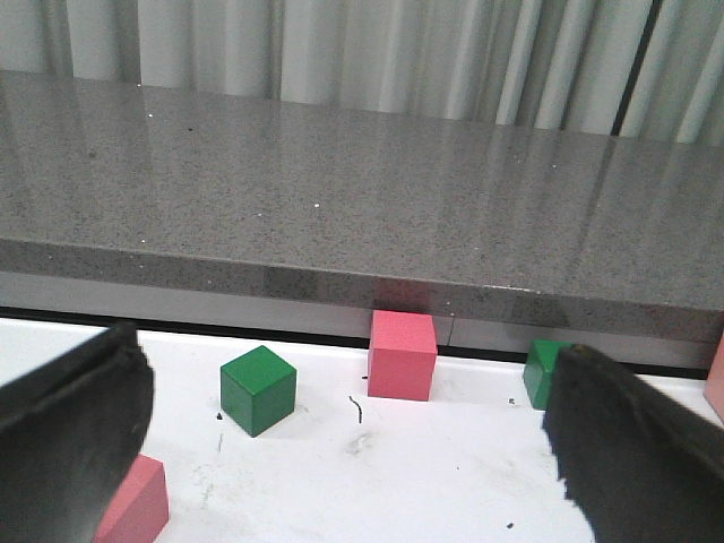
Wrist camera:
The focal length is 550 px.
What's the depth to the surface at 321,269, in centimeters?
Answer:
54.9 centimeters
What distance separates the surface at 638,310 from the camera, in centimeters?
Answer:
55.6 centimeters
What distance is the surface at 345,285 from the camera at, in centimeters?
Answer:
55.6 centimeters
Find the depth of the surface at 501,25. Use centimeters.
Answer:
105.7 centimeters
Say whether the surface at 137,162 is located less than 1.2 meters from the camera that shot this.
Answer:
yes
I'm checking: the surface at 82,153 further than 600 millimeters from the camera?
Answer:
yes
